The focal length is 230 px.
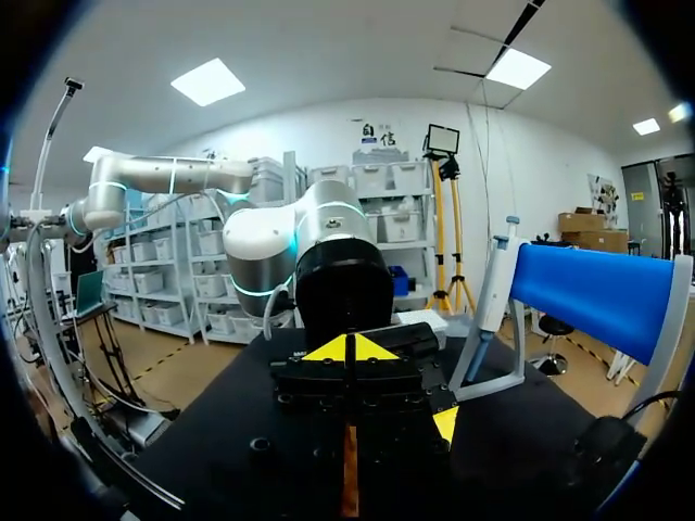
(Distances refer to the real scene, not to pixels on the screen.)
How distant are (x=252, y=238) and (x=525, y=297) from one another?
13.26 inches

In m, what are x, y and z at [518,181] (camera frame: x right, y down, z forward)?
(2.069, -0.895, 2.200)

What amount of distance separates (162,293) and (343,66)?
129.69 inches

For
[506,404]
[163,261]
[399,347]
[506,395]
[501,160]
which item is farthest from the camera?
[501,160]

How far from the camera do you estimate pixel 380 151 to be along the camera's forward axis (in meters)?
2.253

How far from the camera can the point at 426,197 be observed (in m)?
2.040

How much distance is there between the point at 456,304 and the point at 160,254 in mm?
3189

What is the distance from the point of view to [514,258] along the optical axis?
22.5 centimetres

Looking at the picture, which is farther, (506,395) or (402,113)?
(402,113)

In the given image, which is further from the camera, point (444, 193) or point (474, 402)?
point (444, 193)

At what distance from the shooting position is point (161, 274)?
7.726 feet

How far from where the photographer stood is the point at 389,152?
224.9cm

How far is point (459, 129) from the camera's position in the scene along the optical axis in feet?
7.200

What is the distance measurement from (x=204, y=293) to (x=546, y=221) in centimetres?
416.2

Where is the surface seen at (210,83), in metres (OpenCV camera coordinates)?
(-1.342, -1.612, 1.388)

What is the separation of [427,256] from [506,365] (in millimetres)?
1914

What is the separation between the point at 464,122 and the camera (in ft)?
7.156

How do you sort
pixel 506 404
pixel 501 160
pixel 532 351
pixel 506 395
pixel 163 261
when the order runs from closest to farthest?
pixel 506 404
pixel 506 395
pixel 532 351
pixel 163 261
pixel 501 160

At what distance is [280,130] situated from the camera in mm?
2300

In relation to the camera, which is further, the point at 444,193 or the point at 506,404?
the point at 444,193

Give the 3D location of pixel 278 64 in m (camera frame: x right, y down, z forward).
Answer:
(-0.661, -1.695, 1.451)

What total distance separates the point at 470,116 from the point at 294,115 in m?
2.128

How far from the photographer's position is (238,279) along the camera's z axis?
0.295 m
